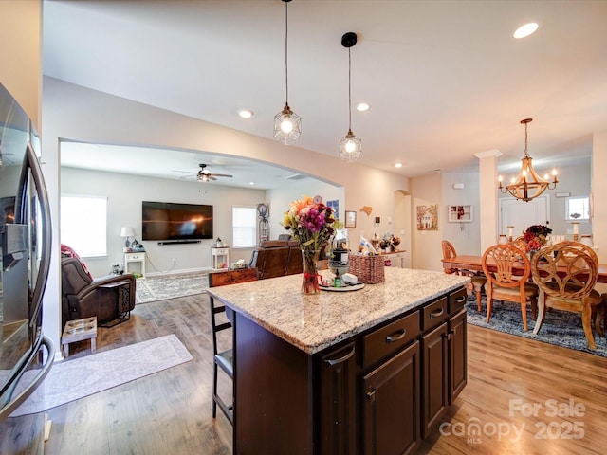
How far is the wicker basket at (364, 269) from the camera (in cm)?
182.6
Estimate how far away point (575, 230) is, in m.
3.52
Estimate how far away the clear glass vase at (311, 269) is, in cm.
155.1
